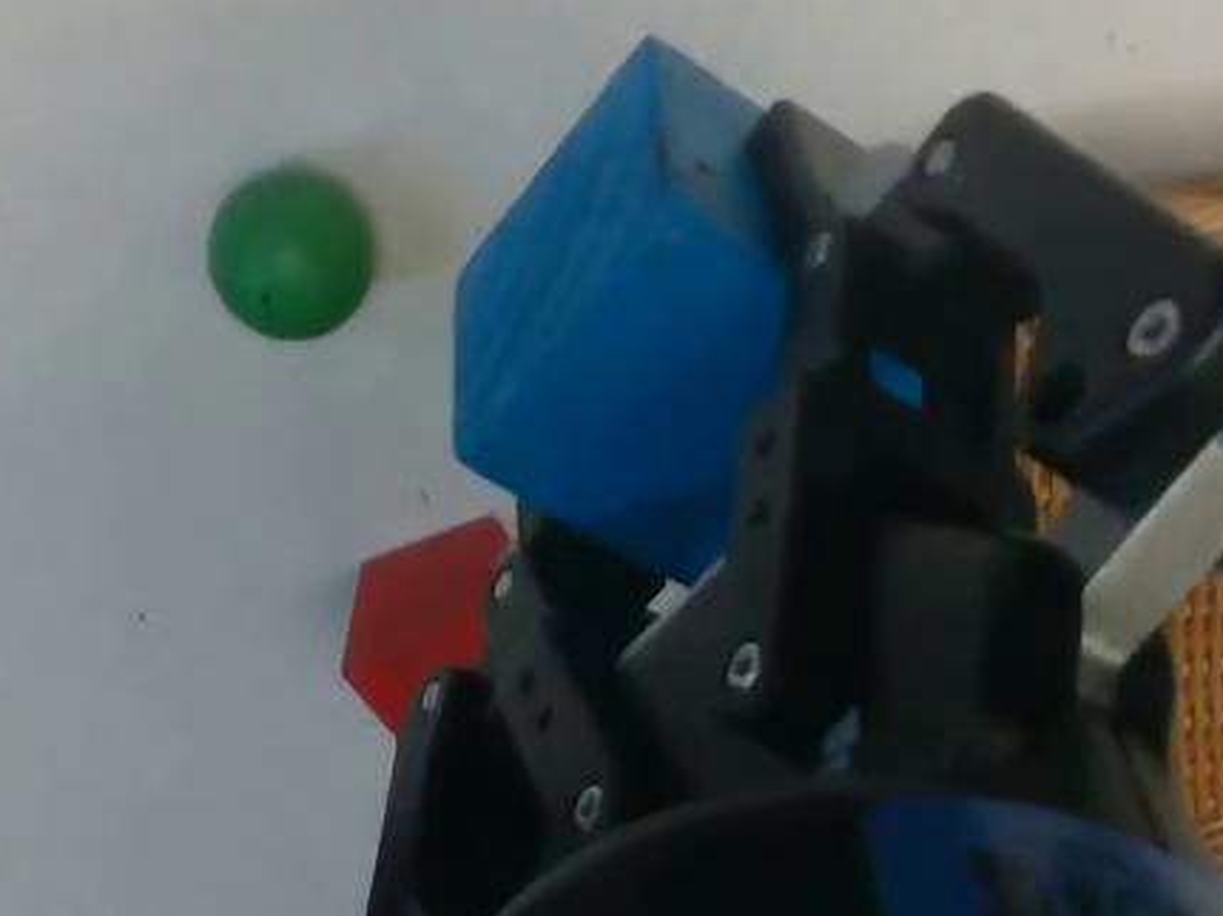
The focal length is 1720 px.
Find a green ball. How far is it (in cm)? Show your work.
Location: (291, 254)
Edges: (291, 166), (291, 337)
Apparent size = 337 - 166 = 171 px
Real size ≈ 4.3 cm
Distance from the camera = focal length · real size / apparent size = 1720 · 4.3 / 171 = 43.3 cm
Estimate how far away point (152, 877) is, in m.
0.675
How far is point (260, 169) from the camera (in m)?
0.458
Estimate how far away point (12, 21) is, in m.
0.437
